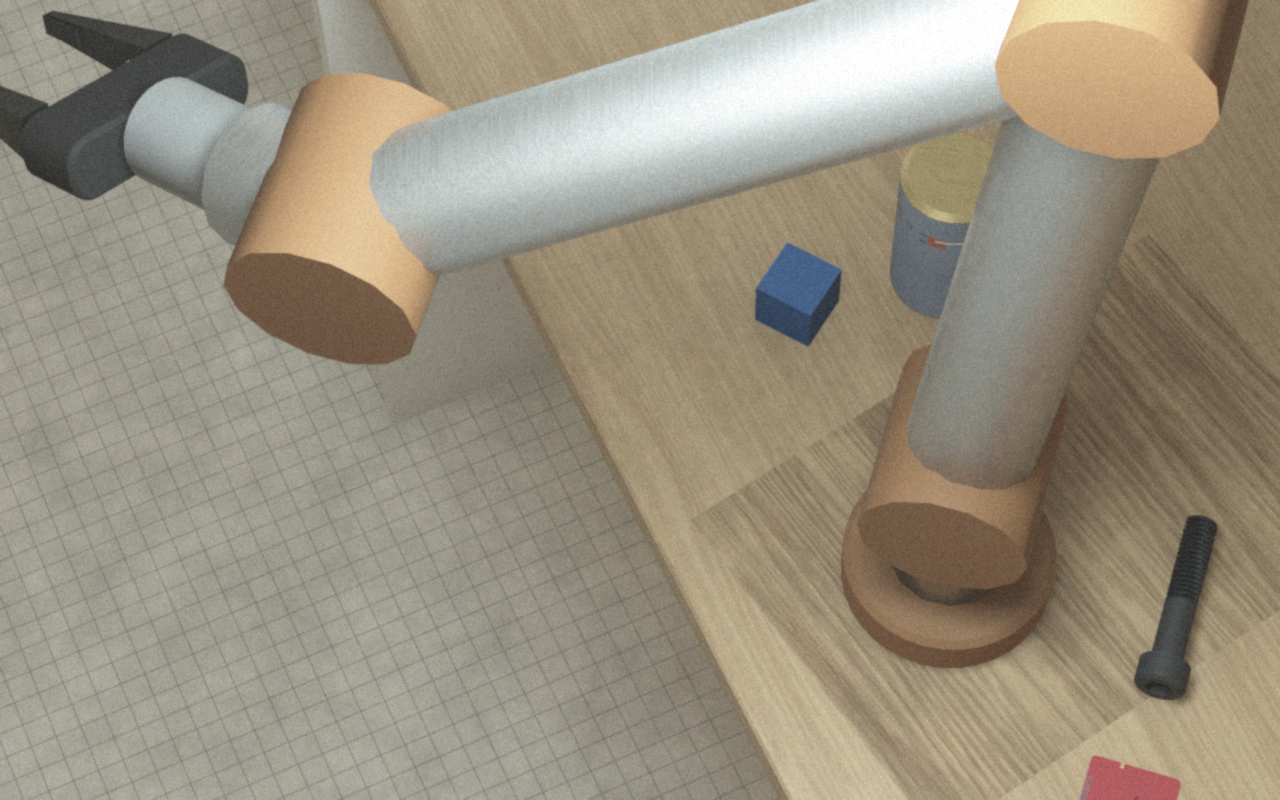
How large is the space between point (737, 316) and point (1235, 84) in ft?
1.23

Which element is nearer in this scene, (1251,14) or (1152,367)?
(1152,367)

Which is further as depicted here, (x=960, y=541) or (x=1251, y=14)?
(x=1251, y=14)

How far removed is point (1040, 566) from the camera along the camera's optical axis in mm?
1839

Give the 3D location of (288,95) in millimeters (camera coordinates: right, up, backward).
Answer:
(-343, 297, -3025)

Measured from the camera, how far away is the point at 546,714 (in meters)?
2.71

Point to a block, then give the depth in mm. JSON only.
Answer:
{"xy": [797, 294], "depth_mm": 1926}

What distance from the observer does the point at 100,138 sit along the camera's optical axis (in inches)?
61.20

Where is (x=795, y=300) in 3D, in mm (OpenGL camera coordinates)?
(97, 62, -1924)

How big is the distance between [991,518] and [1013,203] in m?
0.29

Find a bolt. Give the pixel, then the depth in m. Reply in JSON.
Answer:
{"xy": [1178, 614], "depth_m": 1.833}

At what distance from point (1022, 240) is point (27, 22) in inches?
71.35

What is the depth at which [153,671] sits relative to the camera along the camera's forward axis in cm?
273.4

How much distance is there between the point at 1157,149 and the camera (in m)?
1.34

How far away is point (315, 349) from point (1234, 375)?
67.9 centimetres

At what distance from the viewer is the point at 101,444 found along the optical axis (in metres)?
2.84

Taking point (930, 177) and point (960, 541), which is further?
point (930, 177)

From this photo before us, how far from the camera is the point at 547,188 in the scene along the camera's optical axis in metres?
1.42

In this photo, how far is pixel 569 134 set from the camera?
4.634ft
